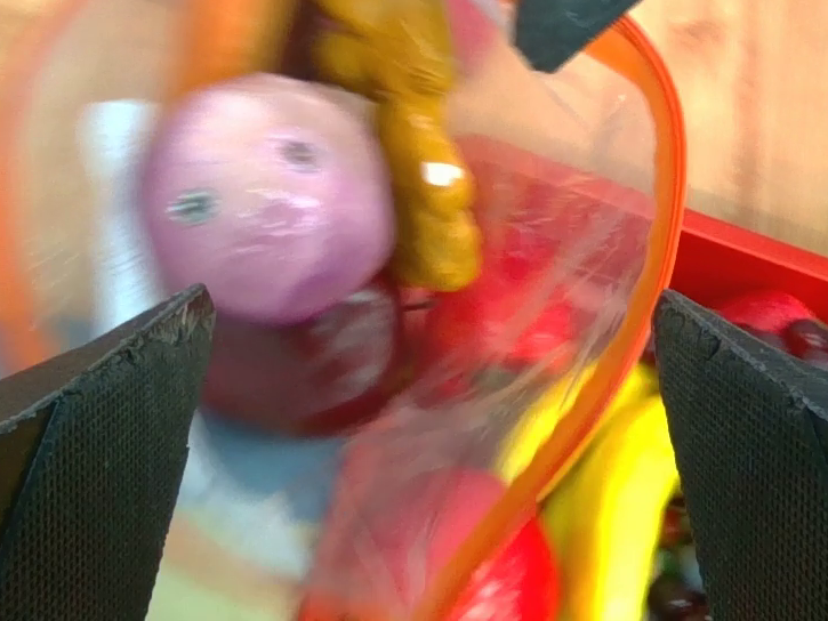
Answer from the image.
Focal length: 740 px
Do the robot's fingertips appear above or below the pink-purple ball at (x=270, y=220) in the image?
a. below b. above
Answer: a
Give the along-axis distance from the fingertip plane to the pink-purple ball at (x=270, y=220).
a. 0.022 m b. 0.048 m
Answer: b
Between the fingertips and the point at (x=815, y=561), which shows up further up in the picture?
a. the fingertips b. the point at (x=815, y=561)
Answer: a
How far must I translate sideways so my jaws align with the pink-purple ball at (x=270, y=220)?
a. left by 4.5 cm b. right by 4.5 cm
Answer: a
